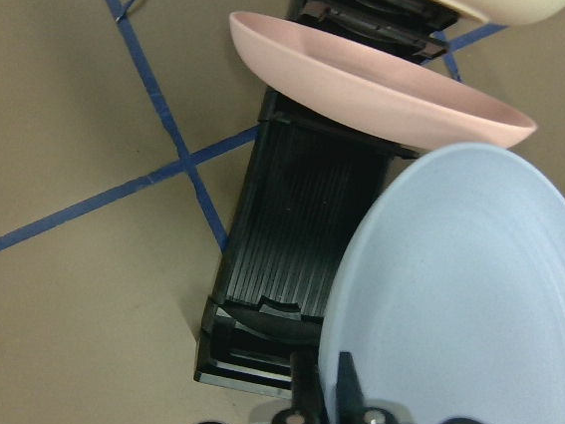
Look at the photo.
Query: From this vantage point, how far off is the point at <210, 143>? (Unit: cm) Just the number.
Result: 37.7
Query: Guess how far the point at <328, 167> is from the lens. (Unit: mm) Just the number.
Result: 369
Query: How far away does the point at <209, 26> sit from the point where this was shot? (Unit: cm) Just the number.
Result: 36.5
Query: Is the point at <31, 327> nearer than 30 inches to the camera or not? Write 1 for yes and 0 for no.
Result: 1
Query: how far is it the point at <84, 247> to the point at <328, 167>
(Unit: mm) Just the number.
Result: 202
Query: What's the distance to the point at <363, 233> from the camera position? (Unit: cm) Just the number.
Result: 16.6
